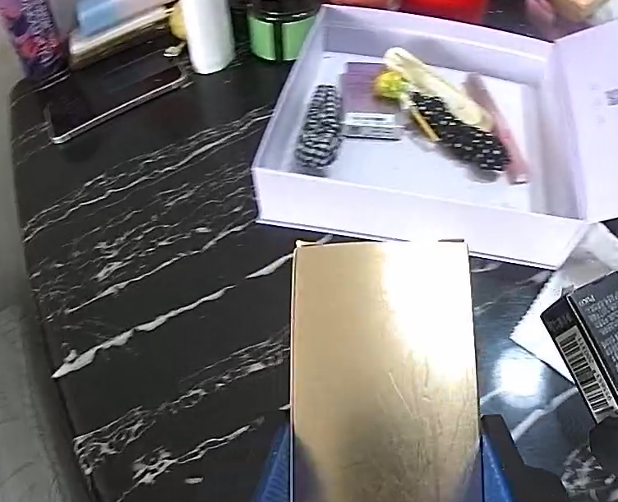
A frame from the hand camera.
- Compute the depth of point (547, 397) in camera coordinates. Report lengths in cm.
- Close to 28.6 centimeters.
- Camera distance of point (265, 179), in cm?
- Its depth is about 32.9 centimeters.
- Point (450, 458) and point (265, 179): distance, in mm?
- They're about 253 millimeters apart.
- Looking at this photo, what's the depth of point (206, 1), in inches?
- I'd estimate 16.1 inches.
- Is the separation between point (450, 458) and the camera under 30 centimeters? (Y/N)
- Y
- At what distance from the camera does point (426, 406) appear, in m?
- It's about 0.107 meters away.
